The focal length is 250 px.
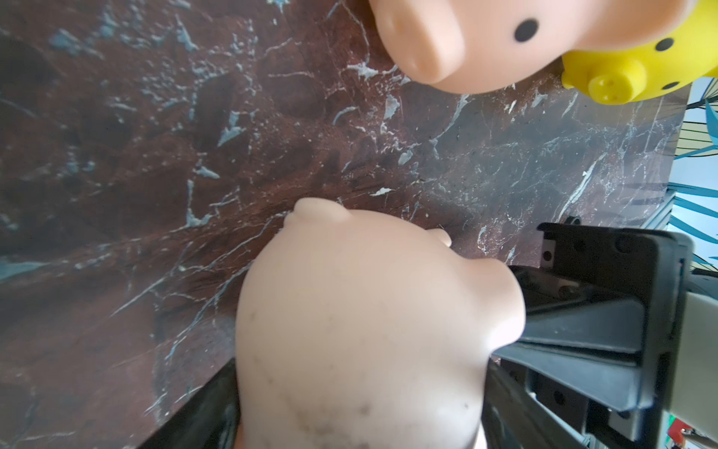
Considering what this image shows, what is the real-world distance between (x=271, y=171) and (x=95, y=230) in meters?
0.075

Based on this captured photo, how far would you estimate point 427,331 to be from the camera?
72 millimetres

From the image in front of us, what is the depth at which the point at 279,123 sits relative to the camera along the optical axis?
0.419 feet

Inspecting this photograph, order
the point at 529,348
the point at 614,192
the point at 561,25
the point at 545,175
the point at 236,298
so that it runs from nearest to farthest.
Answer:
1. the point at 561,25
2. the point at 529,348
3. the point at 236,298
4. the point at 545,175
5. the point at 614,192

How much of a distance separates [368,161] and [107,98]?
4.74 inches

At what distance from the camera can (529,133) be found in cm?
23.4

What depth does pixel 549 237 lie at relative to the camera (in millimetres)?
157

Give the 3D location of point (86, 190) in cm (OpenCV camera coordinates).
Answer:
(-10.7, -1.2, 9.9)

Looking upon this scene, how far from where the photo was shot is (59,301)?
103 millimetres

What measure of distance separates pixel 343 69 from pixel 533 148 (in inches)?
8.13

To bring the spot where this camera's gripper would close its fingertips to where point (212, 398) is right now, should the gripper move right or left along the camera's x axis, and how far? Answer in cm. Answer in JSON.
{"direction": "left", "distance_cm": 4.3}

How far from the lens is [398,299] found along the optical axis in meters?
0.074

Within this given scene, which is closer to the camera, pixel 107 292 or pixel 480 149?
pixel 107 292

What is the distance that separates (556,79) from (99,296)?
36.0 cm

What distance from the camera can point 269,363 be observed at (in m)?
0.070

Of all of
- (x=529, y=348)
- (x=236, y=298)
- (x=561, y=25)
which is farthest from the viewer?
(x=236, y=298)

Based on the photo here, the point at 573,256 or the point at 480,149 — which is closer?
the point at 573,256

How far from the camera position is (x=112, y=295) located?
111 mm

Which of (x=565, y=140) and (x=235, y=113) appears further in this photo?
(x=565, y=140)

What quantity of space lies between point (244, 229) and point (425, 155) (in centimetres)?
12.8

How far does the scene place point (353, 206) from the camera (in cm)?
16.1

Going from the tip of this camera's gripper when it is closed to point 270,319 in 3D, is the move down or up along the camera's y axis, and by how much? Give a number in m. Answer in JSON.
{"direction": "up", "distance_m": 0.025}

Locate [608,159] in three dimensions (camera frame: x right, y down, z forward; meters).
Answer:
(0.336, -0.081, 0.336)

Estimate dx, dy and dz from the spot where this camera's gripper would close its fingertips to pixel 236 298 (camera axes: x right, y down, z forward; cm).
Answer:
(-6.7, -1.2, 4.3)

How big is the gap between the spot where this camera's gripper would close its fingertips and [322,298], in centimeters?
3.9

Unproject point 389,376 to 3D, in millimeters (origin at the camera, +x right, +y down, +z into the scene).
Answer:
(9, 38, 68)

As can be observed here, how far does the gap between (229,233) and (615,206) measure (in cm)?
53.4
